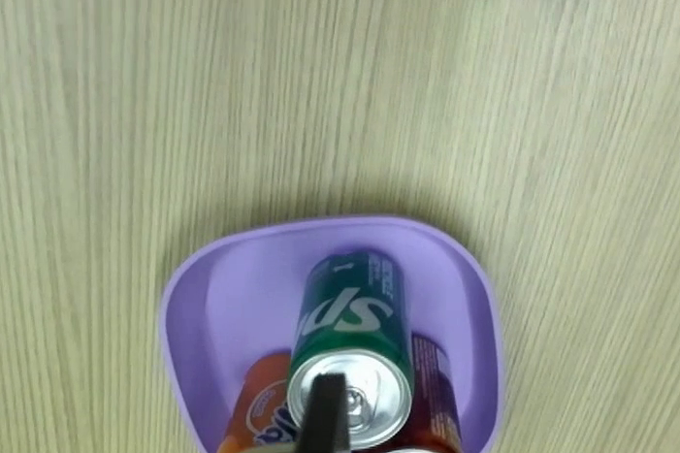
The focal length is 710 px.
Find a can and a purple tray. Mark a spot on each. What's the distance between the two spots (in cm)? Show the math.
Can: at (354, 332), depth ≈ 30.5 cm
Purple tray: at (229, 309), depth ≈ 40.6 cm
Gap across the image ≈ 8.0 cm
Depth gap = 40.6 - 30.5 = 10.1 cm
Distance = √(gap across the image² + depth gap²) = √(8.0² + 10.1²) = 12.9 cm
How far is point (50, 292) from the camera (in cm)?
40.2
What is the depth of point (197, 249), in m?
0.390
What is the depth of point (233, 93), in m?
0.349
